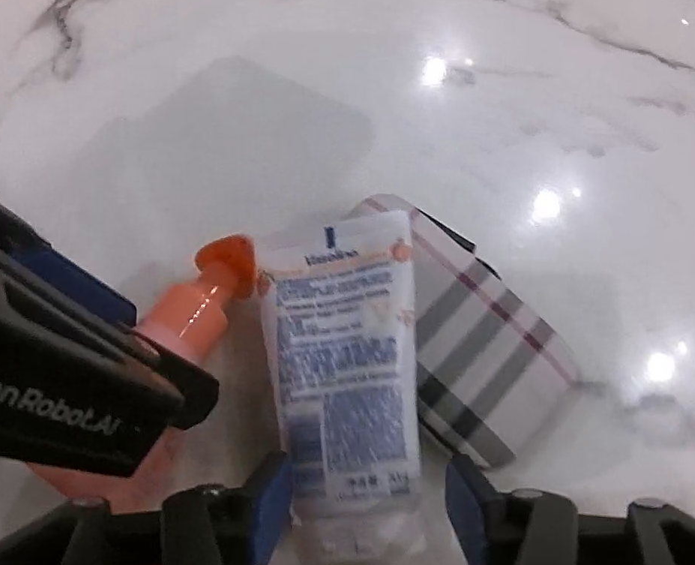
depth to the spot at [68, 194] (mm):
233
range the spot at [272, 317] to the spot at [45, 532] (mm):
118
camera depth of the plaid case seen at [484, 361] (mm):
193
the spot at [609, 358] depth estimate (mm):
222
distant one of the spot at [45, 532], the Vaseline tube seen at [346, 369]:
Vaseline tube seen at [346, 369]
